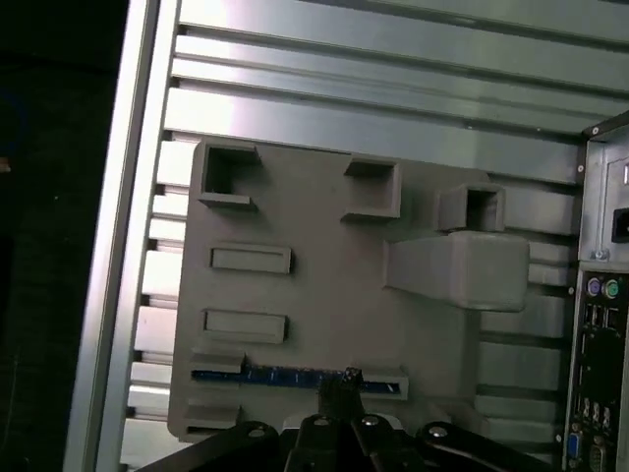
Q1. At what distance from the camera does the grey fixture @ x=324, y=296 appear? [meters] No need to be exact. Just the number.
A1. 0.28

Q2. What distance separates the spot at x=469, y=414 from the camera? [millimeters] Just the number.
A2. 258

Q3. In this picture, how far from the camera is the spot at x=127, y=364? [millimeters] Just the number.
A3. 272

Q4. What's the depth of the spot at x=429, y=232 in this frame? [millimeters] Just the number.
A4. 283

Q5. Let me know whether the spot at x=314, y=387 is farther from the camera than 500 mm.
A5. No

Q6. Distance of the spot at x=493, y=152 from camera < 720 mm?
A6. Yes

